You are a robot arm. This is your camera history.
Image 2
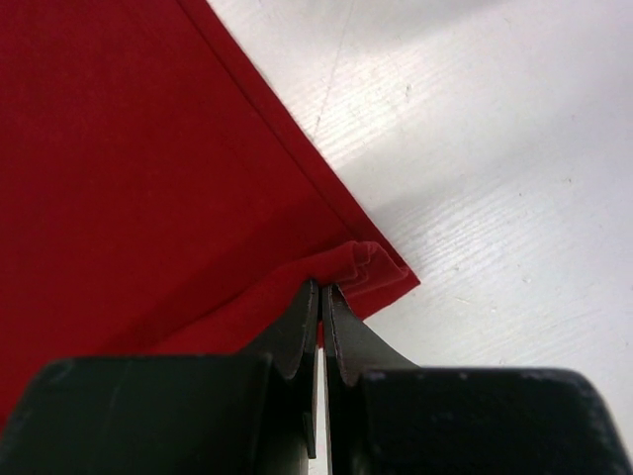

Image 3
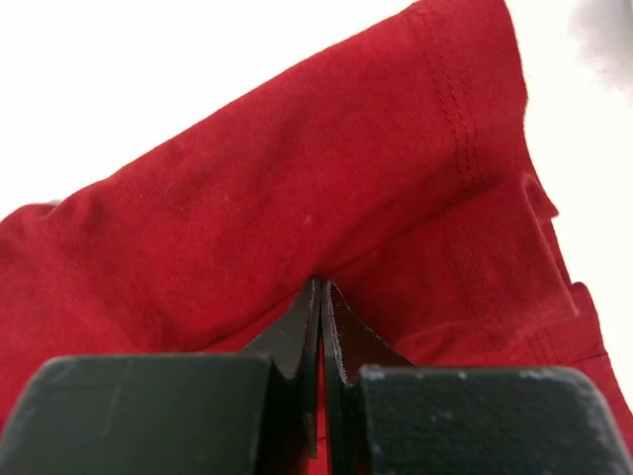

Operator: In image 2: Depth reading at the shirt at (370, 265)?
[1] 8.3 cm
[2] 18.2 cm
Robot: 2
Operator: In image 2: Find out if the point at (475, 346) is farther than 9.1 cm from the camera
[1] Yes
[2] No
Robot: 1
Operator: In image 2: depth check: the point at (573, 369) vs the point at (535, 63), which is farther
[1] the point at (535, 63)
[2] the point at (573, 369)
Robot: 2
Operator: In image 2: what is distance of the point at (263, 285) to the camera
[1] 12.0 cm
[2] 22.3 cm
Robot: 2
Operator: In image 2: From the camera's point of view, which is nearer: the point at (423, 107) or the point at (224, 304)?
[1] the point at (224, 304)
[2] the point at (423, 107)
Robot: 2
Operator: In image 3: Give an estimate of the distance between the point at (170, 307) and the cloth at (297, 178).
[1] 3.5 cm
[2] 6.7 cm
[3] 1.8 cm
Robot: 2
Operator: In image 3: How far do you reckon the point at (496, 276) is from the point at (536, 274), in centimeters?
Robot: 1.3 cm
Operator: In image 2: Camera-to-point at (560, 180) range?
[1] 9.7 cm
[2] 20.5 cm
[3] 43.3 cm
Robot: 2
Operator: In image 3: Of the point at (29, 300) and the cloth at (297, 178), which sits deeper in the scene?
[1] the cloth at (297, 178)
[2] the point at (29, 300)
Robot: 2
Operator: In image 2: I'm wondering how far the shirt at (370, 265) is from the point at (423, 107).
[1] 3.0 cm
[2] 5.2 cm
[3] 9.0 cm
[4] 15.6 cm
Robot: 3
